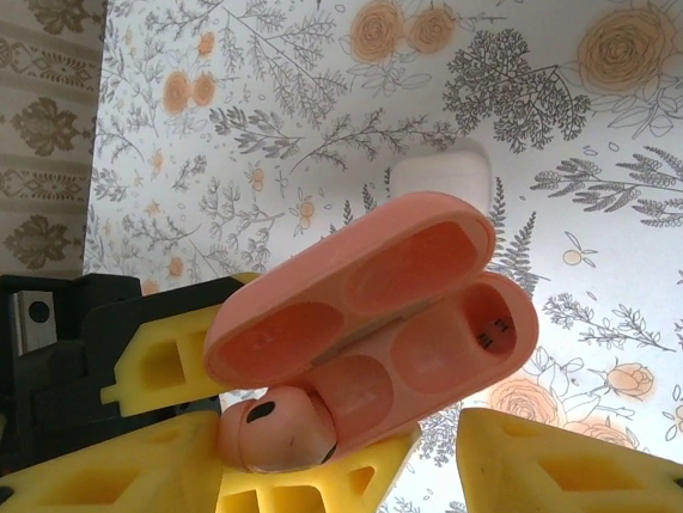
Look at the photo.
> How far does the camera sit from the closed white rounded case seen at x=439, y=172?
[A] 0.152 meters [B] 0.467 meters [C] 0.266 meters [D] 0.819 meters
[C] 0.266 meters
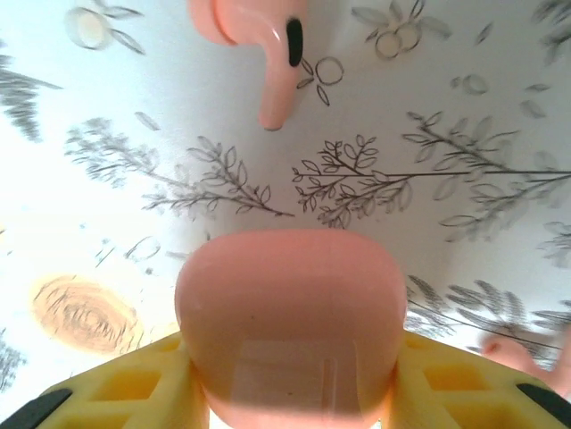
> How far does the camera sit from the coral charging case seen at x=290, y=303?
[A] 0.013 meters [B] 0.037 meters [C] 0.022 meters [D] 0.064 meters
[D] 0.064 meters
